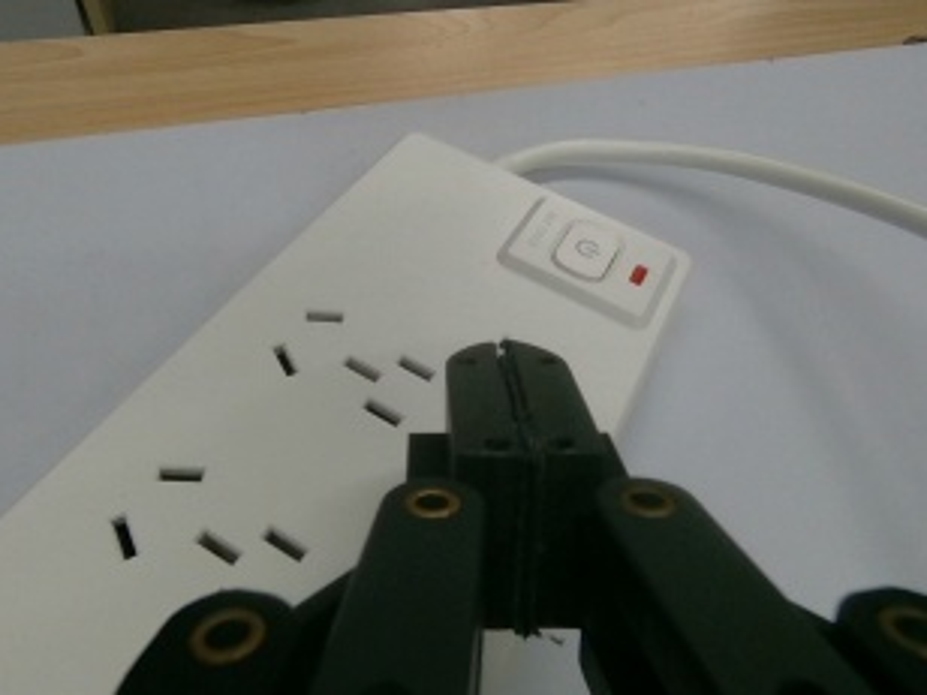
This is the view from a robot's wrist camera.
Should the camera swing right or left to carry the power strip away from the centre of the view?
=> Right
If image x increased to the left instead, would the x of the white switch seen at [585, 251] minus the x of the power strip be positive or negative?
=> Negative
